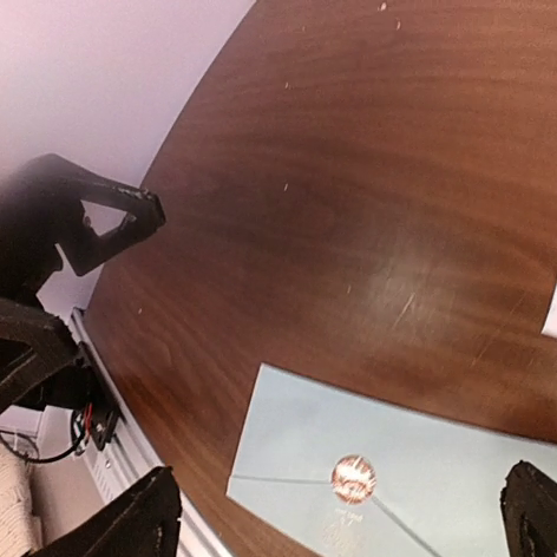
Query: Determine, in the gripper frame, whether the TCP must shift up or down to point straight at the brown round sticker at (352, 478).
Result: Down.
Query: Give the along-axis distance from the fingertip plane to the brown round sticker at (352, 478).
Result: 9.4 centimetres.
